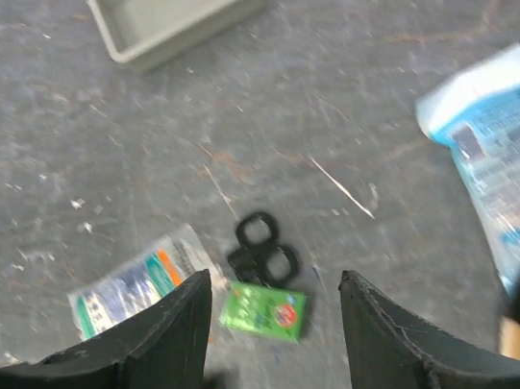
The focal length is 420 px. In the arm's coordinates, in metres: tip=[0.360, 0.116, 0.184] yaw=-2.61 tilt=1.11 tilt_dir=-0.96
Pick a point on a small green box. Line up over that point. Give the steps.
Small green box: pixel (262, 311)
Spot straight below the gripper: (315, 300)
Offset right in the image ≈ -0.036 m
Offset up in the image ≈ -0.008 m
Image right, in the arm's axes = (cos(yaw), sin(yaw)) = (cos(-2.61), sin(-2.61)) = (-0.862, -0.507)
Image up, in the arm's axes = (-sin(yaw), cos(yaw)) = (0.507, -0.862)
Move = offset right × image right + offset up × image up = -0.036 × (-0.862, -0.507) + (-0.008) × (0.507, -0.862) = (0.027, 0.025) m
New position = tip + move = (0.360, 0.116) + (0.027, 0.025) = (0.387, 0.141) m
Length of the move = √(0.027² + 0.025²) = 0.037 m
Lined up before moving (within 0.02 m)? 0.037 ≥ 0.02, so no
